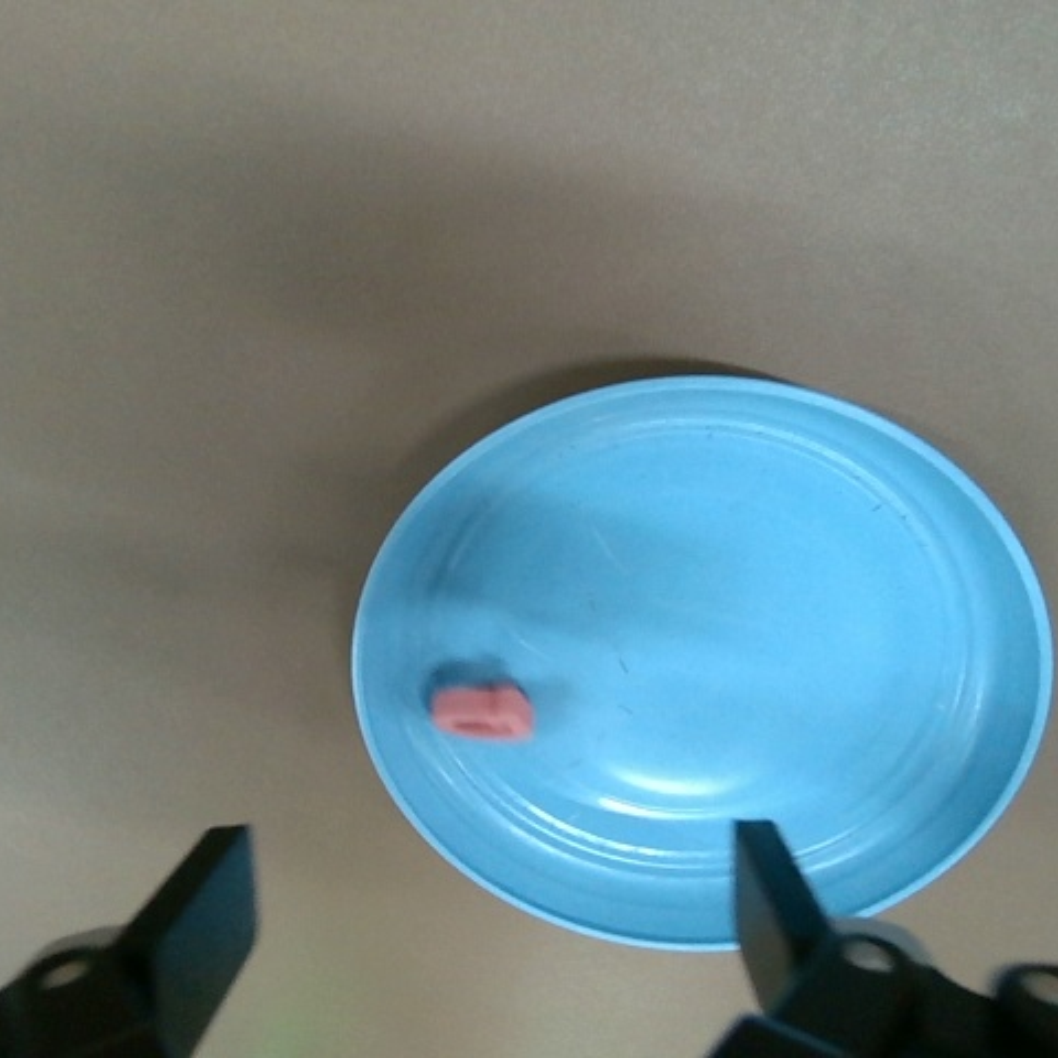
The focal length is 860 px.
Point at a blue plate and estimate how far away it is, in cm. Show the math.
Position in the image: (752, 600)
Endpoints: (366, 737), (1033, 581)
Size in the image = √((1033 − 366)² + (737 − 581)²) = 685 px
Physical size ≈ 19.3 cm
Distance from the camera = focal length × physical size / size in the image = 860 × 19.3 / 685 = 24.2 cm
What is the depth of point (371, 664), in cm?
25.3
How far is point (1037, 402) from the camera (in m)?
0.224
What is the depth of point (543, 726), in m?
0.276
